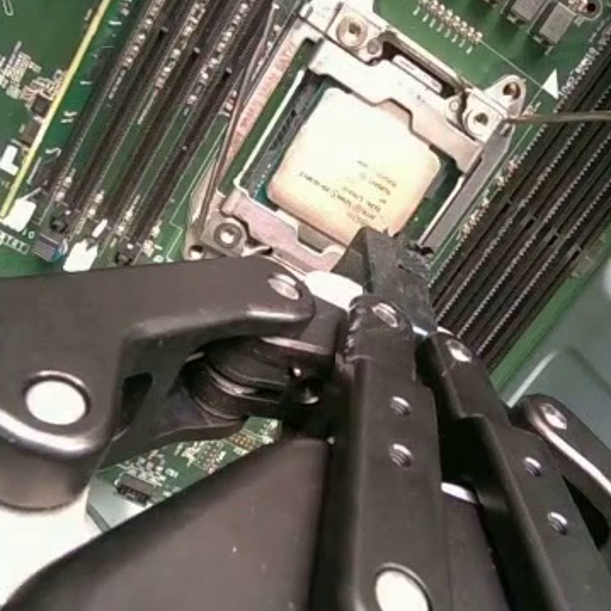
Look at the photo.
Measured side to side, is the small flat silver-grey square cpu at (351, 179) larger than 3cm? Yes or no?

Yes.

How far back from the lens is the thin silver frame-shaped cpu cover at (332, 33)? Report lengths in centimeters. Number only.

18.9

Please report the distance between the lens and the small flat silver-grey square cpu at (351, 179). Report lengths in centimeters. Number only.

20.3

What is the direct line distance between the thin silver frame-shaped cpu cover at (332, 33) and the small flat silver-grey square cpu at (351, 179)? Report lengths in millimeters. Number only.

42

